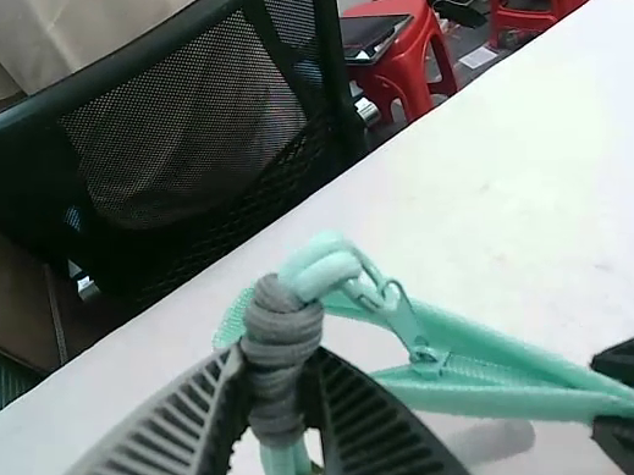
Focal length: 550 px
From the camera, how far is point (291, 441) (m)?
approx. 0.13 meters
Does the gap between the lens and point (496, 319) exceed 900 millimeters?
no
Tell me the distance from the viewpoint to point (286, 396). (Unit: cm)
approx. 12 centimeters
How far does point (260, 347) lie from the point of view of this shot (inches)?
approx. 5 inches
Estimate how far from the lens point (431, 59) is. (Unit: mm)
approx. 1622 millimeters
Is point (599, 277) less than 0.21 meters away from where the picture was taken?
no
